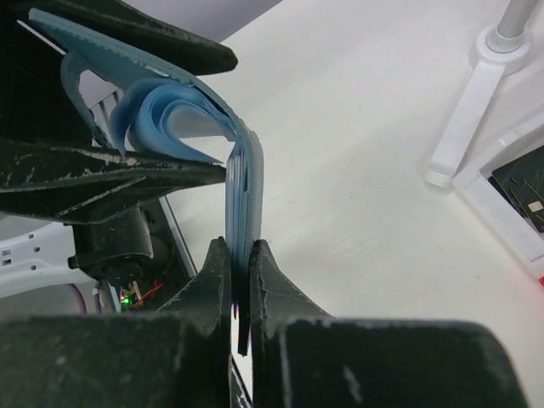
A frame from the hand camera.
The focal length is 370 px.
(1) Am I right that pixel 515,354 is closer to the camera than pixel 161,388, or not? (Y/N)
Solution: N
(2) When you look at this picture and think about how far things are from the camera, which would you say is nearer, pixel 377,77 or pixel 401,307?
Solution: pixel 401,307
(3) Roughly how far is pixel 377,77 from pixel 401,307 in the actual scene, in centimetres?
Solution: 29.0
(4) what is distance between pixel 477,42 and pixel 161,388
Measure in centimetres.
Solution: 52.3
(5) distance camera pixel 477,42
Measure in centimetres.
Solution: 44.3
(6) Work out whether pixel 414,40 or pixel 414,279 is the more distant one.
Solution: pixel 414,40
